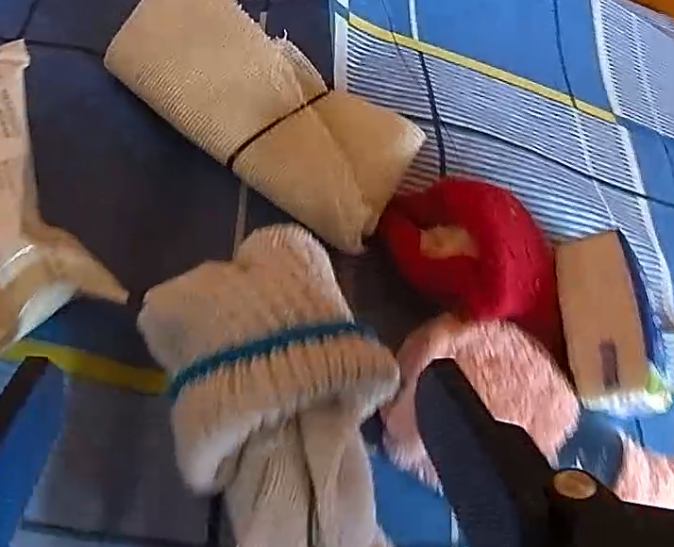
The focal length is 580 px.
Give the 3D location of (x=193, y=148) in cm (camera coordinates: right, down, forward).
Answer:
(-4.6, -4.0, 18.1)

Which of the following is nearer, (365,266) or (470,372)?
(470,372)

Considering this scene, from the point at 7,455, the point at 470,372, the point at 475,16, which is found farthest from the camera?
the point at 475,16

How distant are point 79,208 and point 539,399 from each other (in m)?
0.143

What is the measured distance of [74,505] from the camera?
0.433 feet

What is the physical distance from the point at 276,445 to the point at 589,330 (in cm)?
10.0

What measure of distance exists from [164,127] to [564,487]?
0.159 meters

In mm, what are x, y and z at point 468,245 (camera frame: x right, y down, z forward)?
(36, -7, 157)

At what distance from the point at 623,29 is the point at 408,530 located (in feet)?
1.041

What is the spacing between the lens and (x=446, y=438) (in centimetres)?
10.2

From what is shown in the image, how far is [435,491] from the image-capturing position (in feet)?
0.544

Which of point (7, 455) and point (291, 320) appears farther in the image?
point (291, 320)

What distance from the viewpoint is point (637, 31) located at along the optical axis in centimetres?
32.1

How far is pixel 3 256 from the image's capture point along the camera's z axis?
0.120 meters

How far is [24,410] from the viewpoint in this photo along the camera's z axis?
8.7cm

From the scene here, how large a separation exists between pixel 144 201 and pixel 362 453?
0.100 m

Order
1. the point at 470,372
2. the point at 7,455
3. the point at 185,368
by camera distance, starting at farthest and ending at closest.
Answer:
the point at 470,372 > the point at 185,368 > the point at 7,455

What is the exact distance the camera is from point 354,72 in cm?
21.9

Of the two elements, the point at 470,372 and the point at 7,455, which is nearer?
the point at 7,455

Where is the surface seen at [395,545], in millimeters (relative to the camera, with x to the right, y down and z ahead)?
(19, 79, 155)

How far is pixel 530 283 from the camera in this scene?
0.160 m

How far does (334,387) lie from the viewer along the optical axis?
11.5 cm

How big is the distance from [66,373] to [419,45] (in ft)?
0.639
